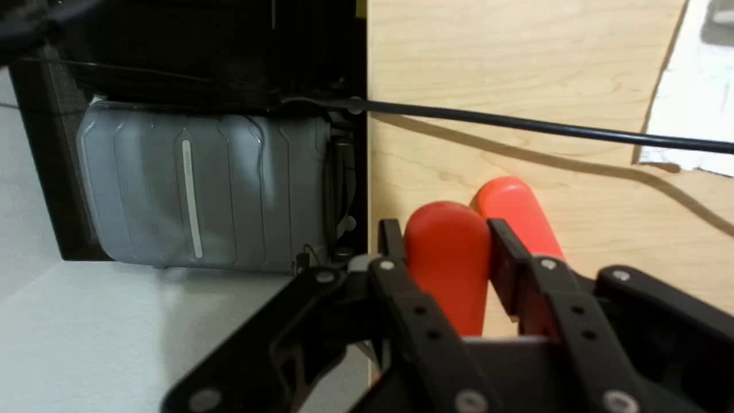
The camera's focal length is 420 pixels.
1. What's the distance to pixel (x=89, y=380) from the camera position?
Around 72.1 cm.
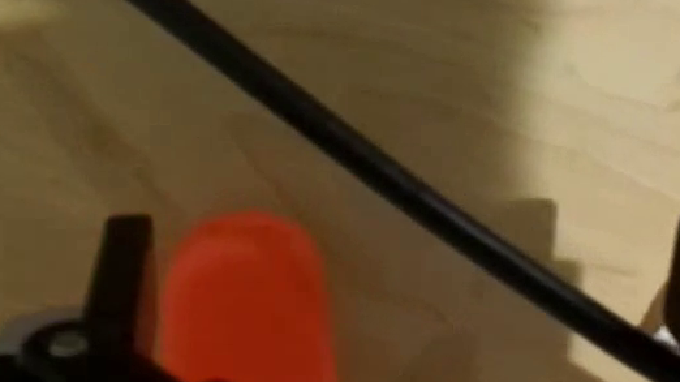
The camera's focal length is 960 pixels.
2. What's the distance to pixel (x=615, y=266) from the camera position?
Around 20.6 cm.
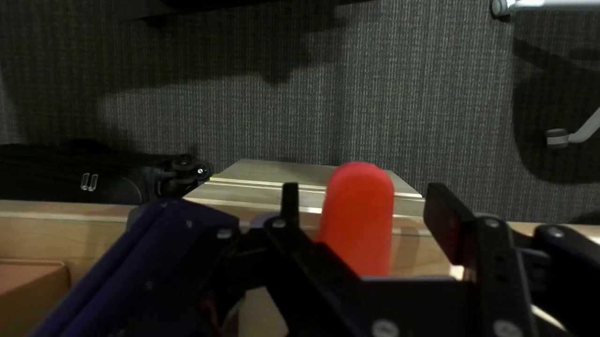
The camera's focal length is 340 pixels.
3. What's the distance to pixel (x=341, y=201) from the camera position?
Around 16.6 cm.
